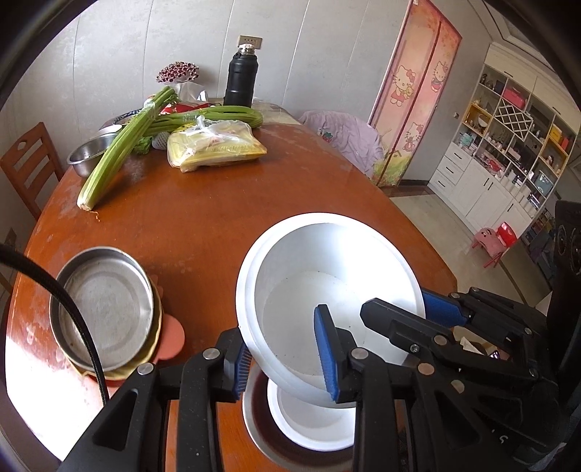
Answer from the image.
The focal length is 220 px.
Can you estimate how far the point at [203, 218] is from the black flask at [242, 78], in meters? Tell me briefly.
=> About 0.58 m apart.
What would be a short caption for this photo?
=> Gripper holding a white bowl over a table
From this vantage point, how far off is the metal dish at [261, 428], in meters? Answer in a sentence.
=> I'd estimate 0.14 m.
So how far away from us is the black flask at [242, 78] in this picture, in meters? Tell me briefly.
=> About 0.56 m.
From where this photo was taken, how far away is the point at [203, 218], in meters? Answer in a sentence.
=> I'd estimate 0.34 m.
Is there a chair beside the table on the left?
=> Yes, a wooden chair is at the left side of the table.
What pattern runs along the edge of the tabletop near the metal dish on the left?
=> A row of pale scallops
